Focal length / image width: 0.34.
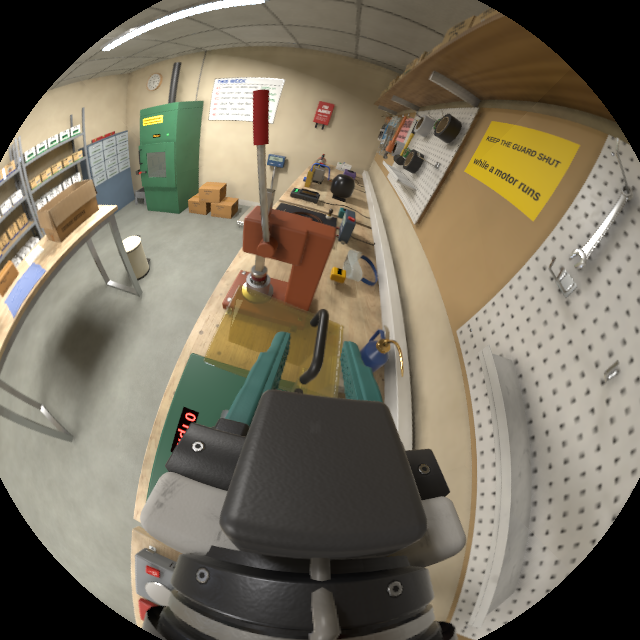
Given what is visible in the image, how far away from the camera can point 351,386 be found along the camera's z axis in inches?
4.52

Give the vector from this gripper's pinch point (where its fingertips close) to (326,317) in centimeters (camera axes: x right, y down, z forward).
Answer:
(1.0, -2.3, 4.6)

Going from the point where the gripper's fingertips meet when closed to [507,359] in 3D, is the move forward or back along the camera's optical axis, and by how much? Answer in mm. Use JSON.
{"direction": "forward", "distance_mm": 78}

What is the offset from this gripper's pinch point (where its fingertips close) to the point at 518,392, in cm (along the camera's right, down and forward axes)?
(30.1, 8.8, 4.4)

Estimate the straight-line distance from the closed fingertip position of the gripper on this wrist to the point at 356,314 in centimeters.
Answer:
59.5

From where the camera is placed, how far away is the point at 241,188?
8.146 ft

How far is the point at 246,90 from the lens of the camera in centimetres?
135.5

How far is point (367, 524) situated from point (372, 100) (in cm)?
287.0

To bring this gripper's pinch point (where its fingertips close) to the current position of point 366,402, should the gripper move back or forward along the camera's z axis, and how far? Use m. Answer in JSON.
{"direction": "back", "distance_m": 0.119}

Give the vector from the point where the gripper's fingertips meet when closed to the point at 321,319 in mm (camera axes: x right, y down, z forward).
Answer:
(5, -21, 44)

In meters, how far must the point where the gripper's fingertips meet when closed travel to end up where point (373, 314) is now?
0.636

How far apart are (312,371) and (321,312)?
0.064m

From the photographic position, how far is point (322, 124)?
1.745m

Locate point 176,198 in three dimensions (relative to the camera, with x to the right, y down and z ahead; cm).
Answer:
(-188.3, -159.4, 206.1)

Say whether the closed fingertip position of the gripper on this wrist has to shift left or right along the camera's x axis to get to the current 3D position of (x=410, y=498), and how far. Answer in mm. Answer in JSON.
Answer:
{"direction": "right", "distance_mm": 18}

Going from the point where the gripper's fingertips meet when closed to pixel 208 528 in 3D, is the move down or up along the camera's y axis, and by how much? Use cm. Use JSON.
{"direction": "down", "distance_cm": 2.3}

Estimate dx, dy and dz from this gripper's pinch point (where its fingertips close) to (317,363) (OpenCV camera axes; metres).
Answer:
(0.001, 0.017, 0.016)

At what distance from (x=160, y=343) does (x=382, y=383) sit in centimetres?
155.6

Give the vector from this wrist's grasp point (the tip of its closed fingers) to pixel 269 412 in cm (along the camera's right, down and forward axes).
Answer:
(-0.7, -0.2, -12.7)

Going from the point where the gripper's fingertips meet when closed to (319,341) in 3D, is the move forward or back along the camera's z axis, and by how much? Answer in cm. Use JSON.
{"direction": "forward", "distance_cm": 2.8}
